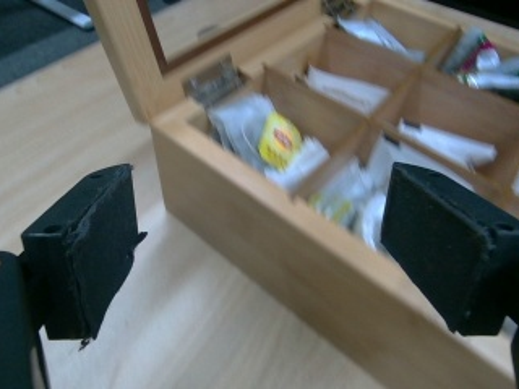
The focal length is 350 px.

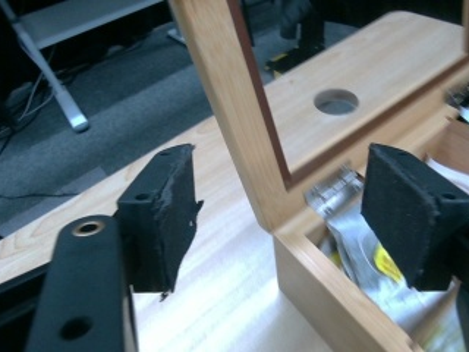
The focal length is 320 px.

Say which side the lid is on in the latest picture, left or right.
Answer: right
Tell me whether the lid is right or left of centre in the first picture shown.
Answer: left
